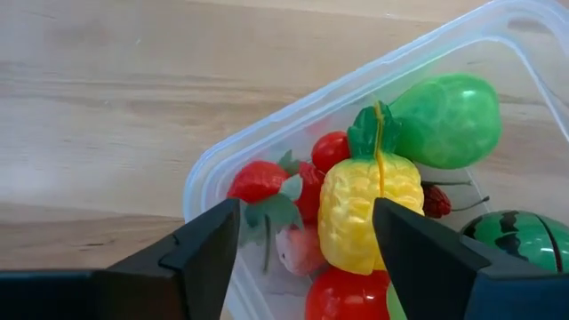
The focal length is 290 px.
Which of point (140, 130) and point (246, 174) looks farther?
point (140, 130)

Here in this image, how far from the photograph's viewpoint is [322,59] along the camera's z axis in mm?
189

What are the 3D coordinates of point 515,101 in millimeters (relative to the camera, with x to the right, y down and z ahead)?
(148, -39, 185)

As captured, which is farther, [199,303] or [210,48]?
[210,48]

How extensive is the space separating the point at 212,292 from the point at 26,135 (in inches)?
8.19

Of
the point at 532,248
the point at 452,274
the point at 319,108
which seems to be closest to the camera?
the point at 452,274

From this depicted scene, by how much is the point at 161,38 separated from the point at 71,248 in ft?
0.51

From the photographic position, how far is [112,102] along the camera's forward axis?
0.641ft

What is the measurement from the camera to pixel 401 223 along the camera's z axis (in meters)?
0.09

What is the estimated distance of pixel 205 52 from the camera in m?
0.19

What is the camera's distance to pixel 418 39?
0.615ft

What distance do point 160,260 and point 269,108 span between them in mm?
140

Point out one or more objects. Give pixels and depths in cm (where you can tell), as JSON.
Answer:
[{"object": "green pear", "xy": [449, 120], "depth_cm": 13.1}, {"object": "striped melon", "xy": [516, 235], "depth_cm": 13.2}, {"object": "yellow pineapple", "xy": [369, 209]}, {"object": "strawberry", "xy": [259, 180], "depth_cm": 14.3}]

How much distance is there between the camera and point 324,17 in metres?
0.19

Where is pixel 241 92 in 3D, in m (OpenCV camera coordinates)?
(-0.030, -0.046, 0.189)

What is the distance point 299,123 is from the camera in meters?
0.18

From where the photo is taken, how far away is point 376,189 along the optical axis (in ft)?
0.40
